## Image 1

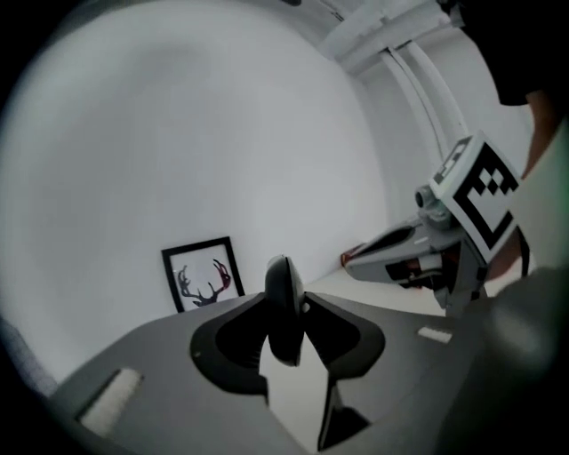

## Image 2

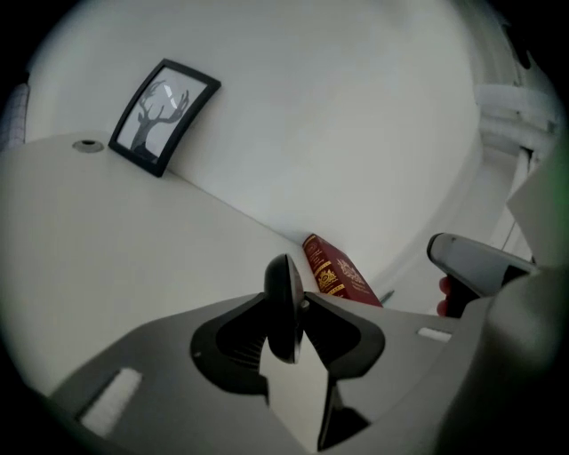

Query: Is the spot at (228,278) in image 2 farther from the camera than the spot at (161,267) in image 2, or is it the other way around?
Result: the spot at (228,278) in image 2
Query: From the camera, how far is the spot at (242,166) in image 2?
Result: 9.8in
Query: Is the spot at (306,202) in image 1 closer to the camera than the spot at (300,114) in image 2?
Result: no
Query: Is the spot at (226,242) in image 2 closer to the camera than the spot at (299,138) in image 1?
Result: yes
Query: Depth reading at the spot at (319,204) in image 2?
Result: 12.5in
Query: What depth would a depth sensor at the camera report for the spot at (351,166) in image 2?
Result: 11.1in
